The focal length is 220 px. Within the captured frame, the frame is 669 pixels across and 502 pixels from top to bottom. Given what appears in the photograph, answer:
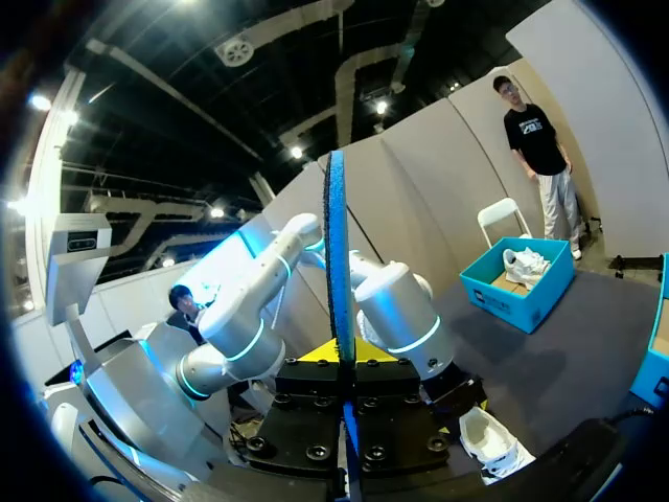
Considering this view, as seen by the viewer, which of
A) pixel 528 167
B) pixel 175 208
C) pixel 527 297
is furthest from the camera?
pixel 175 208

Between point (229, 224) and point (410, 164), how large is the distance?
207.05 inches

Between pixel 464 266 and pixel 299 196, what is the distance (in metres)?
1.71

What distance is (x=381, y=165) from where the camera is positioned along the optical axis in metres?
1.82

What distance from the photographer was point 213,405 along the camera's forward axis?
0.41 meters

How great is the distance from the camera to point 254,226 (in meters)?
2.03

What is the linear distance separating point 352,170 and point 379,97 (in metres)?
4.32

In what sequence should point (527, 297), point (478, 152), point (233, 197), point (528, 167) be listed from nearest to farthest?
point (527, 297), point (528, 167), point (478, 152), point (233, 197)

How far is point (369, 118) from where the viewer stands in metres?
4.83

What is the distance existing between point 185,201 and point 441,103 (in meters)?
5.74

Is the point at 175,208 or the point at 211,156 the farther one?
the point at 175,208

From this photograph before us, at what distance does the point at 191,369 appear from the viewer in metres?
0.36

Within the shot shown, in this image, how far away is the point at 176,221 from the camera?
428.1 centimetres

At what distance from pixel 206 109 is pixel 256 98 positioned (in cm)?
100.3

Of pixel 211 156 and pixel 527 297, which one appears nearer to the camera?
pixel 527 297

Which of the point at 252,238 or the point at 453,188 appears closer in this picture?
the point at 453,188

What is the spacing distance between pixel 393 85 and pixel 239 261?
5.08 m

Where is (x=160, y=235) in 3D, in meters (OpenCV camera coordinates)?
(-4.926, -0.562, 4.166)

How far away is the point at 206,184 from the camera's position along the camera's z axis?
445.4 cm

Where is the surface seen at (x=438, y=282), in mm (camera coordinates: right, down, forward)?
(835, 238, 1927)

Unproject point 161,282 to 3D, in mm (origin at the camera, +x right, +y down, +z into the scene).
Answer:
(-3083, 421, 2628)

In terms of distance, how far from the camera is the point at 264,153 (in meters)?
4.89

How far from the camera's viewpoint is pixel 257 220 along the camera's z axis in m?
2.04
